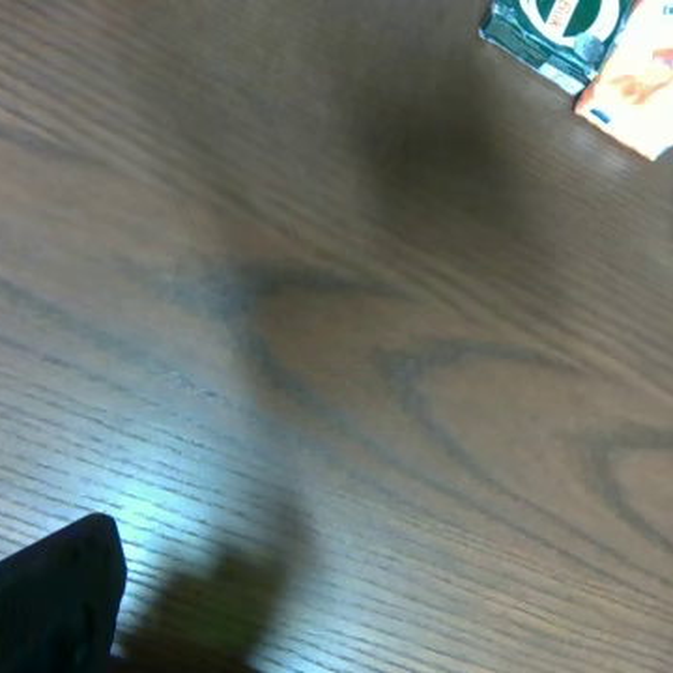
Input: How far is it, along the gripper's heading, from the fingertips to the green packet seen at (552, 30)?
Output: 25 cm
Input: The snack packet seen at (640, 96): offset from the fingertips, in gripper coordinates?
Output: Right by 12 cm; up by 5 cm; forward by 25 cm
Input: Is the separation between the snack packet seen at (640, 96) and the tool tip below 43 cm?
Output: Yes
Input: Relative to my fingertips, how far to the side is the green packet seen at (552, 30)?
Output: Right by 7 cm
